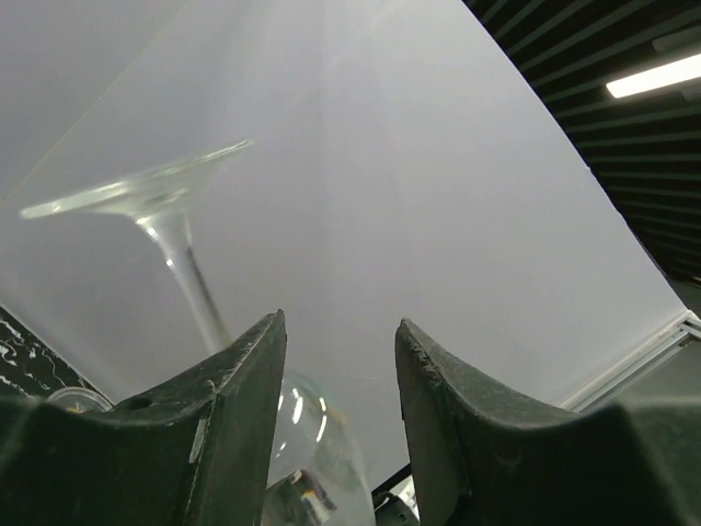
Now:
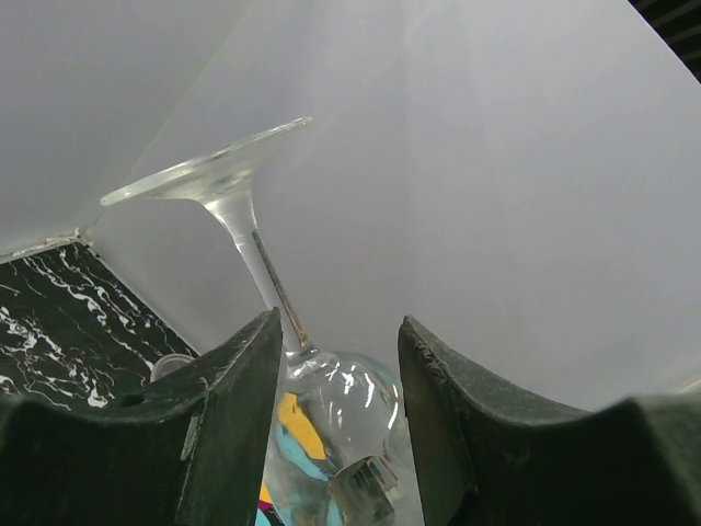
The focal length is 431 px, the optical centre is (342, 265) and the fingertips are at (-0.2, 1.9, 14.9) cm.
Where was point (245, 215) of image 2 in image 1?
[180, 231]
